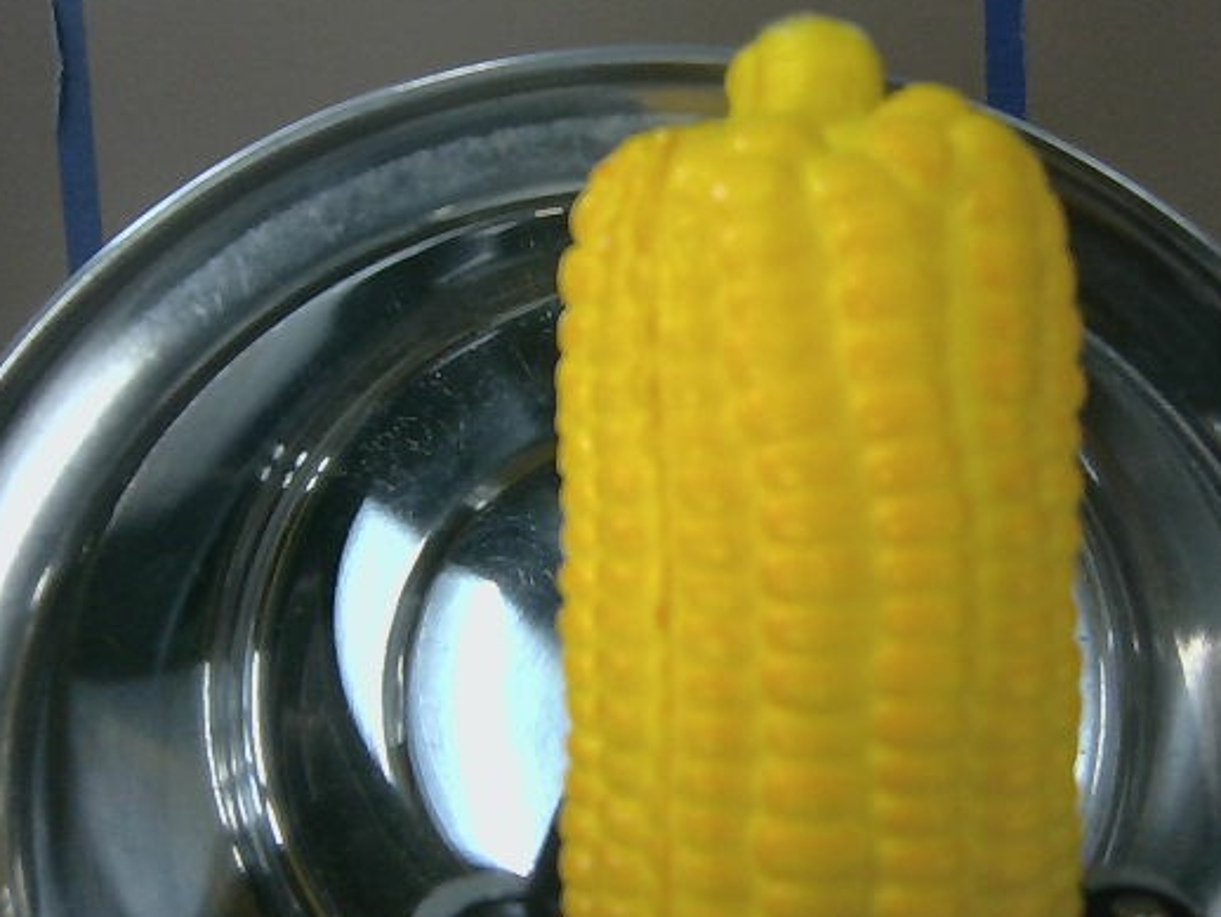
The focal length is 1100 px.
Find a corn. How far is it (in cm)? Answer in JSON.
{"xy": [819, 380], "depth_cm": 10.5}
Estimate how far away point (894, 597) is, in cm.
10.5
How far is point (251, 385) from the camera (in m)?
0.18
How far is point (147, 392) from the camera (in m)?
0.17
